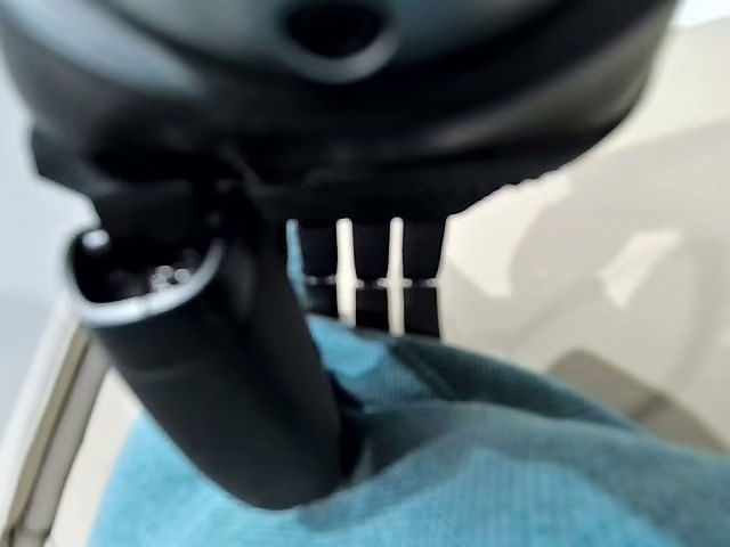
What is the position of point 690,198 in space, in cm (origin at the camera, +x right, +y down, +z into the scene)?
(16.7, -4.4, 17.5)

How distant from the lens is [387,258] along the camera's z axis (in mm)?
143

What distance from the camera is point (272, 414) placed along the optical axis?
7.6cm

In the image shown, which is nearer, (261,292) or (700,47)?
(261,292)

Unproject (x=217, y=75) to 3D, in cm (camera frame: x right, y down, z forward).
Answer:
(-2.0, -2.8, 4.6)

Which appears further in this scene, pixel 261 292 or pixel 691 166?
pixel 691 166

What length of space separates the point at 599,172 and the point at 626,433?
0.175 meters

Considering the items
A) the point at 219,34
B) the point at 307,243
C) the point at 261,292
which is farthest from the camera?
the point at 307,243

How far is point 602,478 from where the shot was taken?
3.28 inches

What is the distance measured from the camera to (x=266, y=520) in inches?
3.80

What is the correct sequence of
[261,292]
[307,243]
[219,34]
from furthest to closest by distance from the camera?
[307,243], [261,292], [219,34]

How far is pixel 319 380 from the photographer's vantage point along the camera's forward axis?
8.6cm

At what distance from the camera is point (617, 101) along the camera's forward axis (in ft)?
0.192

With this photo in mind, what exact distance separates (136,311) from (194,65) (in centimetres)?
3.8

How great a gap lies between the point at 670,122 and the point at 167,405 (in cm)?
26.4

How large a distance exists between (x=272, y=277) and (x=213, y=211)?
1.6 centimetres

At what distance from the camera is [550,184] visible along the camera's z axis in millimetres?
235

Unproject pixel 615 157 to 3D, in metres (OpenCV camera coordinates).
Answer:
(0.151, -0.077, 0.206)

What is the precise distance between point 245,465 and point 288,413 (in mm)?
15

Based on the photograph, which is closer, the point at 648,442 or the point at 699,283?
the point at 648,442

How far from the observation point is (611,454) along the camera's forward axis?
0.290ft

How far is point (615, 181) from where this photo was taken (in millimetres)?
204

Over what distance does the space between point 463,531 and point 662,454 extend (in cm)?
5.4
